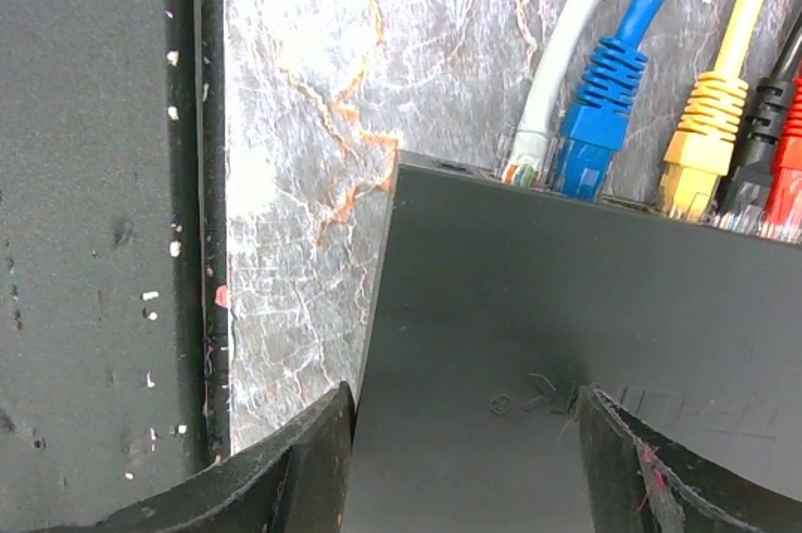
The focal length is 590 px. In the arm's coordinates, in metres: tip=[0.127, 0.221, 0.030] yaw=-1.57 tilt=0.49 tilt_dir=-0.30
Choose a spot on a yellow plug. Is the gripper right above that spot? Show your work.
Yellow plug: pixel (696, 158)
Where the gripper would land: (466, 405)
Gap right in the picture ≈ 0.061 m
Gap up in the picture ≈ 0.059 m
Picture right, in the arm's axes = (cos(yaw), sin(yaw)) = (cos(-1.57), sin(-1.57)) = (0.001, -1.000)
Picture up, in the arm's axes = (-sin(yaw), cos(yaw)) = (1.000, 0.001)
Move = gap right · picture right + gap up · picture up = 0.061 · (0.001, -1.000) + 0.059 · (1.000, 0.001) = (0.059, -0.061) m
Target = tip + move = (0.127, 0.221) + (0.059, -0.061) = (0.186, 0.160) m
Distance to move = √(0.059² + (-0.061)²) = 0.085 m
Lined up (within 0.02 m)? 0.085 ≥ 0.02, so no
